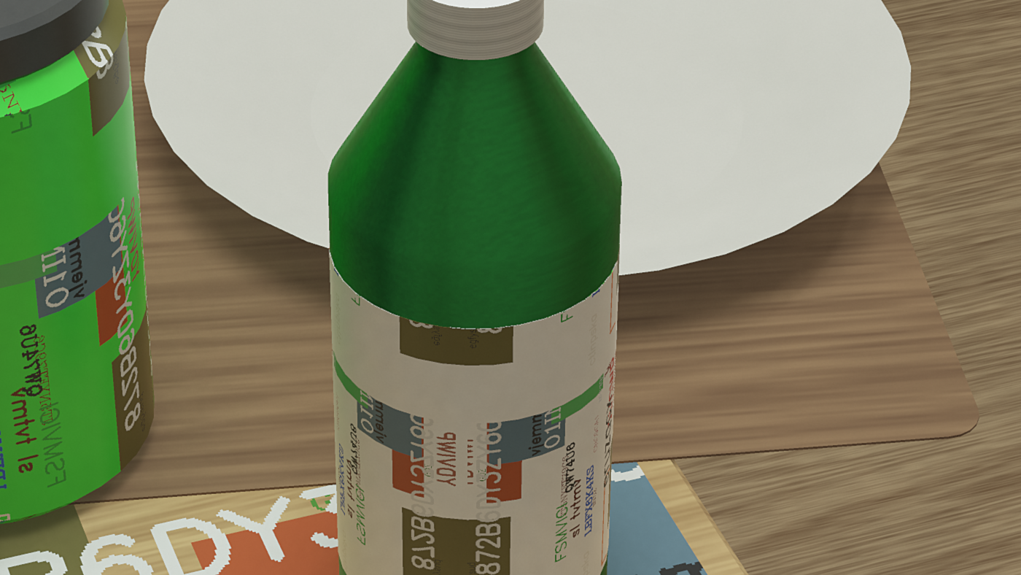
1. The plate seen at [649, 75] is how far from the camera? No need to be exact.
961 millimetres
2. What distance separates the plate seen at [649, 75] from the spot at pixel [643, 82]? No need to be exact.
5 millimetres
3. What's the depth of the spot at pixel [190, 161] in this frame? No need to be exact.
885 millimetres
